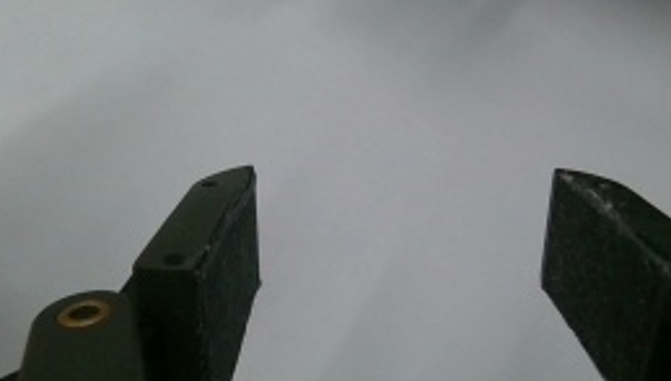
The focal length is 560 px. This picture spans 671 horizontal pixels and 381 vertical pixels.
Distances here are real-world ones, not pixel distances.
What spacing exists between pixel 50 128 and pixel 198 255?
0.172 metres

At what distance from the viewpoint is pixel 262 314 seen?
19.3cm

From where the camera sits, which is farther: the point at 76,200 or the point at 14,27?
the point at 14,27

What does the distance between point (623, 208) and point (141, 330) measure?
0.241 feet

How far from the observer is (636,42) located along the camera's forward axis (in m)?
0.305

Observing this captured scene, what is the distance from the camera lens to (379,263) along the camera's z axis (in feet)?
0.692

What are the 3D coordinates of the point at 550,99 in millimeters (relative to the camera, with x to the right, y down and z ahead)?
(104, -44, 271)

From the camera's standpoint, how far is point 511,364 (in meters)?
0.198

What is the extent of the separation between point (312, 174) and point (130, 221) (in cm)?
7.0

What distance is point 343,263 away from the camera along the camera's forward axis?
0.208 metres

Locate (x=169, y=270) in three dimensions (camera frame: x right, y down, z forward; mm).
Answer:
(-21, 10, 73)

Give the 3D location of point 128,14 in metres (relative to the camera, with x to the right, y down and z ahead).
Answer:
(-0.093, -0.079, 0.256)

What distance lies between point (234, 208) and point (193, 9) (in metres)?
0.199

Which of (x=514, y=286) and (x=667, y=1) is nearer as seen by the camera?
(x=514, y=286)

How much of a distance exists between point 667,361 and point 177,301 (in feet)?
0.215

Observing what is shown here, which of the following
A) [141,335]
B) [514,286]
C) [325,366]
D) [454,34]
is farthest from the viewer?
[454,34]

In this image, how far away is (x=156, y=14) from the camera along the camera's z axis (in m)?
0.259

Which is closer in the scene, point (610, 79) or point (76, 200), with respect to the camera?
point (76, 200)

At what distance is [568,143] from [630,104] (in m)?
0.050

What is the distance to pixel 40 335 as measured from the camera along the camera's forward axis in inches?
2.61

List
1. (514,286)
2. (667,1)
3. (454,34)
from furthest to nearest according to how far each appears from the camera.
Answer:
(667,1), (454,34), (514,286)

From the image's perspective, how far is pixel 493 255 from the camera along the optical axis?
0.221m

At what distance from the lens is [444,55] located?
0.275 metres
